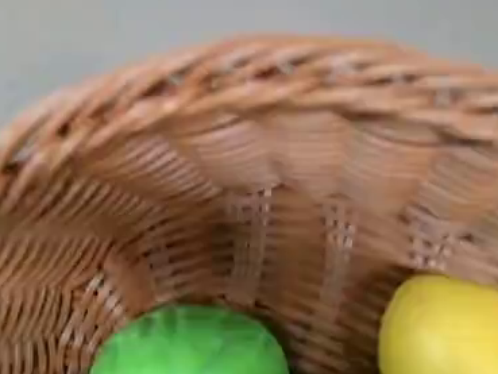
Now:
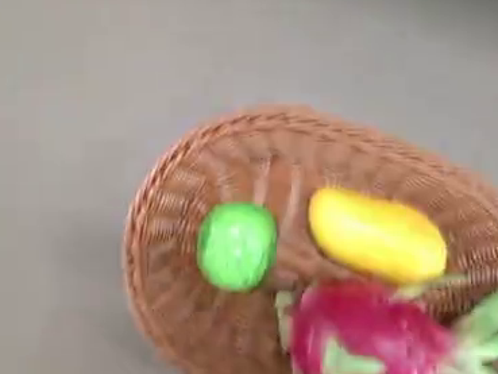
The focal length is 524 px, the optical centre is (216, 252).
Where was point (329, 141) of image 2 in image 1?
[460, 143]
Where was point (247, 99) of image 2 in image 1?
[214, 33]
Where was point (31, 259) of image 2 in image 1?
out of view
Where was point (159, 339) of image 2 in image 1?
out of view
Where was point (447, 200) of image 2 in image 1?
out of view
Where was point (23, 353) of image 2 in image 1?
out of view
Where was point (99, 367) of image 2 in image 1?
out of view
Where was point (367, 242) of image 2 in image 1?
out of view
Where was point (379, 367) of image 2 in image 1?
out of view
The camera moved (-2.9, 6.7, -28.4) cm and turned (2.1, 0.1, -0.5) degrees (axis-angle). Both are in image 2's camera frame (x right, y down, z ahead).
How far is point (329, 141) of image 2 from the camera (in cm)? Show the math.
In image 1: (460, 143)
Lens distortion: small
Without the rotation = (460, 143) rotated by (-2.1, -0.1, 0.5) degrees = (458, 165)
Shift in x = 458 - 329 = 129 px
Pixels from centre = 458 - 216 = 242 px
Depth = (focal length · move right - pixels from centre · move ahead) / shift = (524 · (-2.9) - 242 · (-28.4)) / 129 = (-1519.6 - (-6872.8)) / 129 = 5353.2 / 129 = 41.5 cm
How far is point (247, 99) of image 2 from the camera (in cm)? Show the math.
In image 1: (214, 33)
Lens distortion: small
Without the rotation = (214, 33) rotated by (-2.1, -0.1, 0.5) degrees = (215, 55)
Shift in y = 55 - 99 = -44 px
Pixels from centre = 55 - 252 = -197 px
Depth = (focal length · move down - pixels from centre · move ahead) / shift = (524 · 6.7 - (-197) · (-28.4)) / (-44) = (3510.8 - 5594.8) / (-44) = -2084 / (-44) = 47.4 cm
